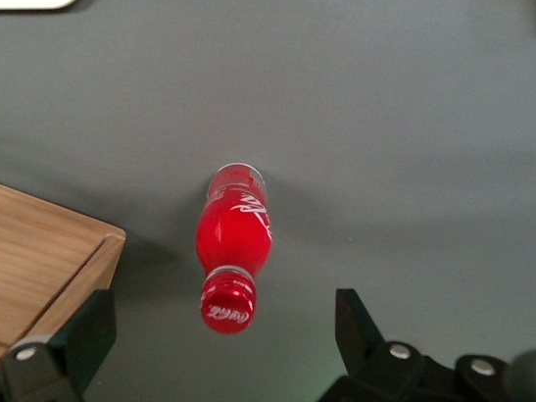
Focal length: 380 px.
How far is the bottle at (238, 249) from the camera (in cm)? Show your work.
True size ≈ 4.9 cm
Opposite edges: (196, 249), (270, 249)
Size in pixels = 270 - 196 = 74 px
Distance = focal length × true size / size in pixels = 380 × 4.9 / 74 = 25.2 cm
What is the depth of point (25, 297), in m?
0.24
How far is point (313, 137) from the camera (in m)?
0.35
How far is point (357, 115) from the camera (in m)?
0.34
